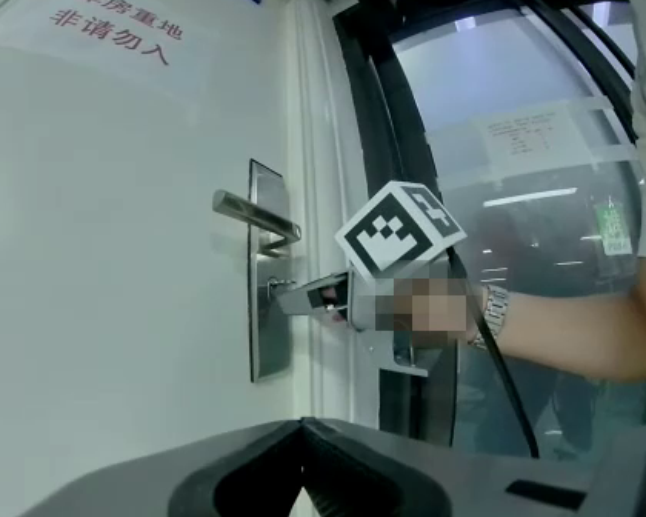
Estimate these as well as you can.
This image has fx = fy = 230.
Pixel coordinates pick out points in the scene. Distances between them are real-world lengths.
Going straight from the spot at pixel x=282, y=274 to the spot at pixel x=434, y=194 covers 56.6 cm.
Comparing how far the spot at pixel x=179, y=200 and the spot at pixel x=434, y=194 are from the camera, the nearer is the spot at pixel x=179, y=200.
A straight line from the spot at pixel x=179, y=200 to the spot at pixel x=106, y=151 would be 9.7 cm long.
